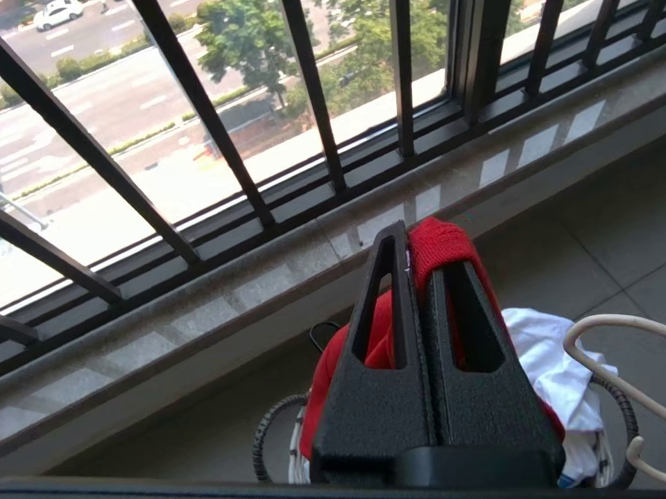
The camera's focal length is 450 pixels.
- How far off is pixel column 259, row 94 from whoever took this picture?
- Looks like 59.1 centimeters.
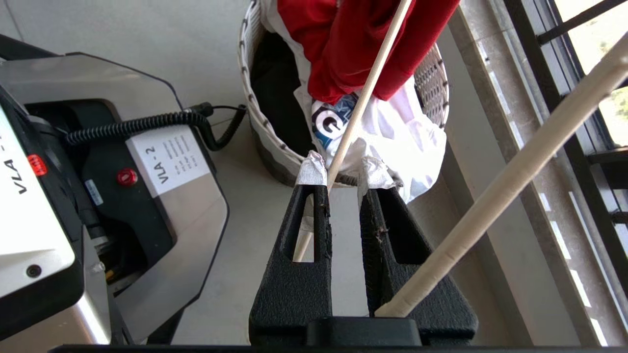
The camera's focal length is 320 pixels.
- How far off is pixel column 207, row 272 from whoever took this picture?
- Looks like 52.6 centimeters.
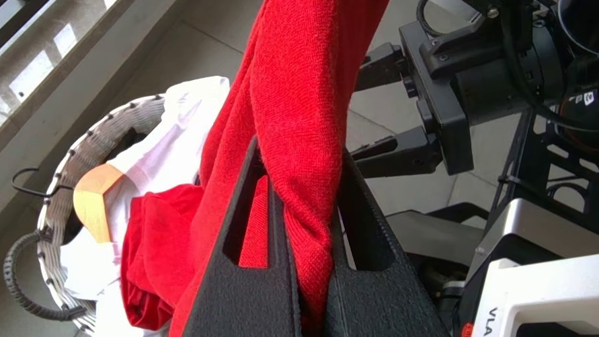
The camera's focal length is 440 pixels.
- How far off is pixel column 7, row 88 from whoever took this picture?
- Looks like 69.3 centimeters.
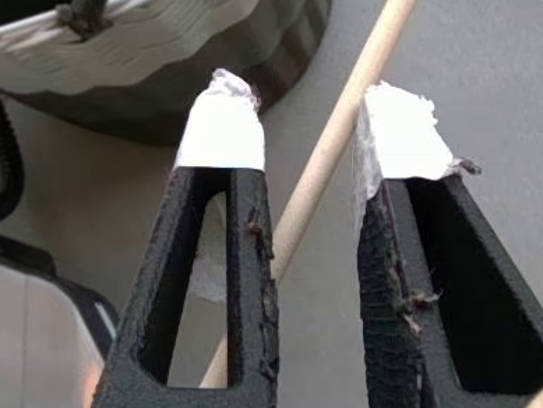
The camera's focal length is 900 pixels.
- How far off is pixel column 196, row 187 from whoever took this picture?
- Looks like 9.7 centimeters.
